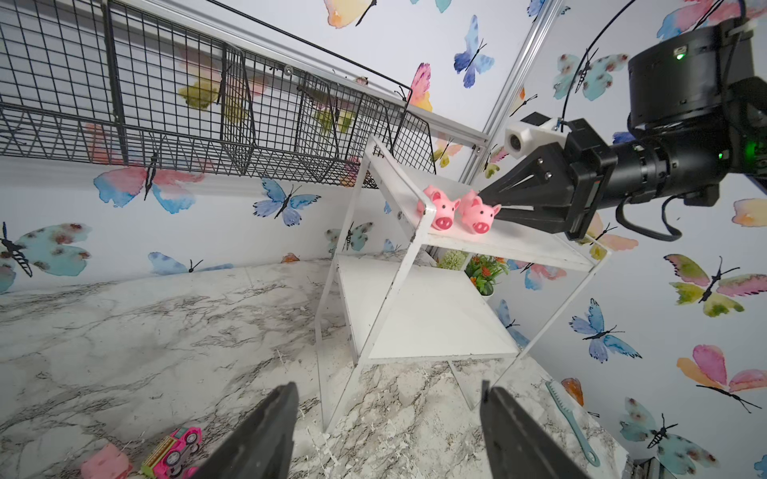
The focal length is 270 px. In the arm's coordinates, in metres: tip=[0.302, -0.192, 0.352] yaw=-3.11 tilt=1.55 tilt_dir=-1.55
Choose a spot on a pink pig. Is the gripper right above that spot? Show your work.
Pink pig: at (478, 216)
Spot straight below the gripper: below the picture
Gap right in the picture ≈ 0.082 m
Gap up in the picture ≈ 0.172 m
Picture right, in the arm's axes = (cos(yaw), sin(yaw)) = (cos(-3.11), sin(-3.11)) = (-1.000, -0.032)
Picture up, in the arm's axes = (-sin(yaw), cos(yaw)) = (0.032, -1.000)
Move = gap right * picture right + gap up * picture up = 0.082 * (-1.000, -0.032) + 0.172 * (0.032, -1.000) = (-0.076, -0.175) m
Goal = tip + move = (0.302, -0.192) + (-0.076, -0.175) = (0.226, -0.367) m
Length of the move = sqrt((-0.076)^2 + (-0.175)^2) = 0.191 m
Lined up (within 0.02 m)? 0.191 >= 0.02, so no
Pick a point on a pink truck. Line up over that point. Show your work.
Pink truck: at (174, 452)
Spot straight below the gripper: below the picture
Gap right in the picture ≈ -0.138 m
Gap up in the picture ≈ 0.103 m
Picture right, in the arm's axes = (cos(yaw), sin(yaw)) = (cos(-3.11), sin(-3.11)) = (-1.000, -0.032)
Picture up, in the arm's axes = (-sin(yaw), cos(yaw)) = (0.032, -1.000)
Move = gap right * picture right + gap up * picture up = -0.138 * (-1.000, -0.032) + 0.103 * (0.032, -1.000) = (0.141, -0.099) m
Goal = tip + move = (0.302, -0.192) + (0.141, -0.099) = (0.443, -0.291) m
Length of the move = sqrt(0.141^2 + (-0.099)^2) = 0.172 m
Lined up before moving (within 0.02 m)? 0.172 >= 0.02, so no
